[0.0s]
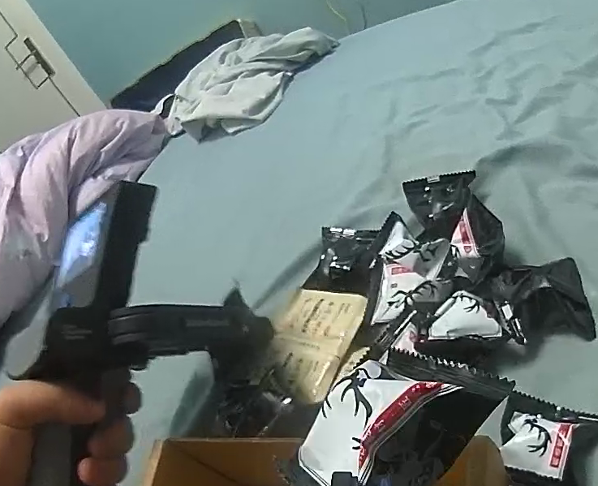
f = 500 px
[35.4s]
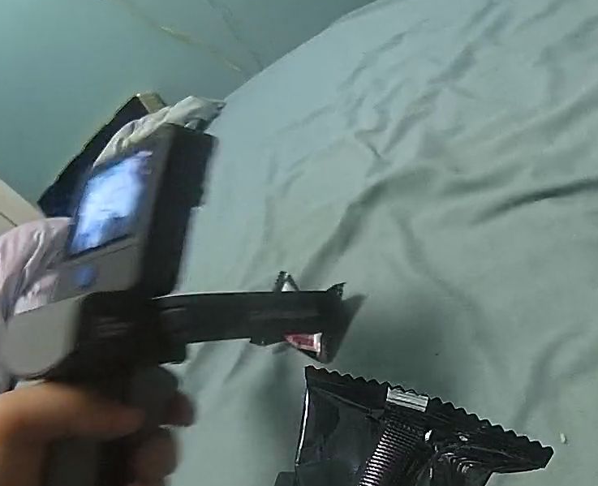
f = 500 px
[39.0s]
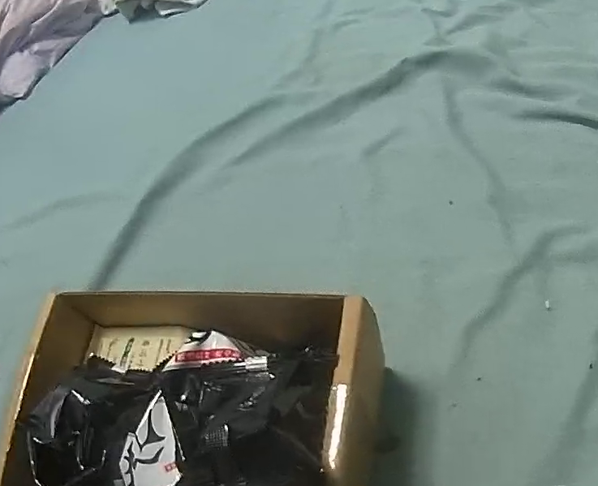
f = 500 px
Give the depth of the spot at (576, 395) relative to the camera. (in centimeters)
approx. 21.2cm
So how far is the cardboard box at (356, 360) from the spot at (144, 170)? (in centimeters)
approx. 31.3cm
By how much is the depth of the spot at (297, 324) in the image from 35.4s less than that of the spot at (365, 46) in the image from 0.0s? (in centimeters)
59.5cm
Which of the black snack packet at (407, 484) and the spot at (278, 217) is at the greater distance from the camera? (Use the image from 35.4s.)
the spot at (278, 217)
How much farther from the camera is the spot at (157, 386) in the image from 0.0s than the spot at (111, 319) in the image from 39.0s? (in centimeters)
14.4cm
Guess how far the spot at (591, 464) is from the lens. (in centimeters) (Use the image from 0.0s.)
approx. 19.9cm
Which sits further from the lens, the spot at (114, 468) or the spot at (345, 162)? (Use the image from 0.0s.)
the spot at (345, 162)
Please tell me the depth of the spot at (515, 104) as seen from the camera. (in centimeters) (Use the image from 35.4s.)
approx. 39.2cm
